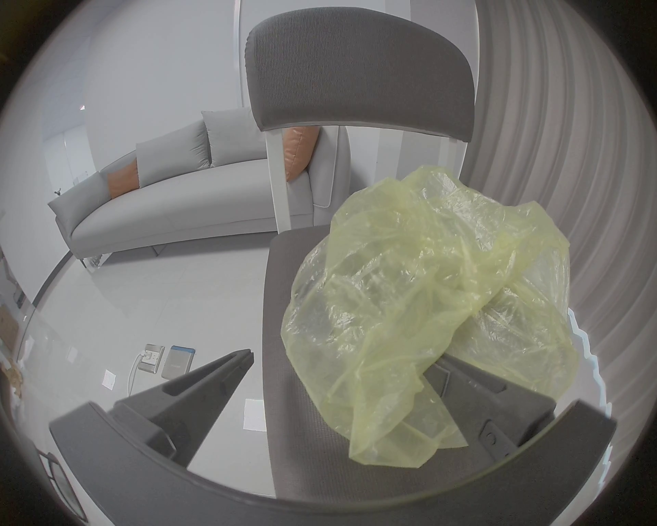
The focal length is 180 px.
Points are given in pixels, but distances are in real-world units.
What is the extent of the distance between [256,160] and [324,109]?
1002 mm

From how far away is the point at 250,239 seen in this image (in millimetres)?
1050

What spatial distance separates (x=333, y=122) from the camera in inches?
8.30

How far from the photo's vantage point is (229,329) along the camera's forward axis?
0.606 metres

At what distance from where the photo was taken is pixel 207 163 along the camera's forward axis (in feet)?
3.303

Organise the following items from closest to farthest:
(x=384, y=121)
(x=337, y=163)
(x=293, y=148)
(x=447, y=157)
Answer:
1. (x=384, y=121)
2. (x=447, y=157)
3. (x=293, y=148)
4. (x=337, y=163)

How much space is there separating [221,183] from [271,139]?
0.659 metres

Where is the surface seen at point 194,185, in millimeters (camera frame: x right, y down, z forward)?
(-666, -393, 709)

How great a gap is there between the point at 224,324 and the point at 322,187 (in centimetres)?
69.4

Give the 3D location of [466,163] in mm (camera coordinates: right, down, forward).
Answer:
(1381, -1004, 1336)

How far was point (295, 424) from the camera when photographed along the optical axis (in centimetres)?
10.0

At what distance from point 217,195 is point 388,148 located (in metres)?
0.809

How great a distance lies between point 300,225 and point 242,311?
47.6 cm

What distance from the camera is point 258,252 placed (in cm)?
95.4

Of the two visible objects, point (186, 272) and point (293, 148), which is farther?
point (186, 272)

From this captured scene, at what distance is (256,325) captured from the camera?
24.60 inches

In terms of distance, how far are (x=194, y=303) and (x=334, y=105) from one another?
883 millimetres

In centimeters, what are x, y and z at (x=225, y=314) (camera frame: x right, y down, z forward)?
(-42.3, 20.6, 65.4)

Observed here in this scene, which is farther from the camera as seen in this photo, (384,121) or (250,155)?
(250,155)

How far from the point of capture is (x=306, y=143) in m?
0.602

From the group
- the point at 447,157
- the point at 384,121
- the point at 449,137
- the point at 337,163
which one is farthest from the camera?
the point at 337,163

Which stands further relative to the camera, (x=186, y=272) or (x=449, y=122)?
(x=186, y=272)

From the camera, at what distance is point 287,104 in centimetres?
17.3
